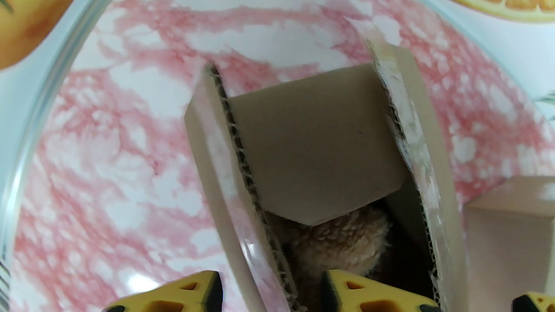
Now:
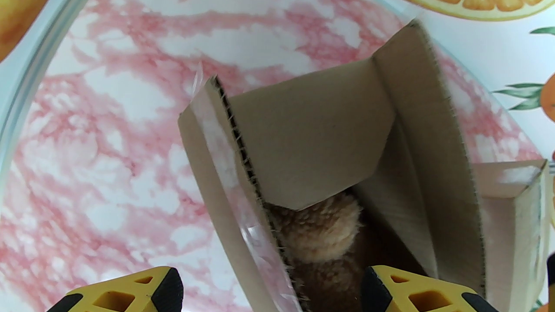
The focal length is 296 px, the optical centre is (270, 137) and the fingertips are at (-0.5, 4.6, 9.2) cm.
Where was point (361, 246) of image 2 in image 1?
[389, 265]
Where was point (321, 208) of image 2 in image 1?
[344, 223]
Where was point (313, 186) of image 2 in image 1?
[331, 199]
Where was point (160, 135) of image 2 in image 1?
[185, 134]
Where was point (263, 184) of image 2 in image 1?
[270, 194]
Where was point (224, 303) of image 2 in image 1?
[242, 311]
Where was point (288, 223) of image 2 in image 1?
[306, 238]
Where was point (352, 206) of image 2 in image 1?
[380, 222]
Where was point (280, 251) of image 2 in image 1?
[281, 276]
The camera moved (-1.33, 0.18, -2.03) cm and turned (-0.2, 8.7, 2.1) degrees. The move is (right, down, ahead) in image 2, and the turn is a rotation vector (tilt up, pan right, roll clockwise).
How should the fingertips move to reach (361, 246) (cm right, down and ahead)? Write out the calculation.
In image 1: (389, 265)
Lens distortion: too large to triangulate
Depth by eye ≈ 21.1 cm
Right of the camera ≈ 7.1 cm
Down from the camera ≈ 8.5 cm
Offset = (right, down, depth) − fingertips = (7.1, 8.5, 21.1) − (-0.5, 4.6, 9.2) = (7.6, 3.9, 11.9) cm
Between the fingers? no
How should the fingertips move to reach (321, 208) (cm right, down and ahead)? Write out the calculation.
In image 1: (344, 223)
Lens distortion: too large to triangulate
Depth by eye ≈ 16.2 cm
Right of the camera ≈ 2.9 cm
Down from the camera ≈ 4.0 cm
Offset = (right, down, depth) − fingertips = (2.9, 4.0, 16.2) − (-0.5, 4.6, 9.2) = (3.4, -0.6, 7.0) cm
Between the fingers? no
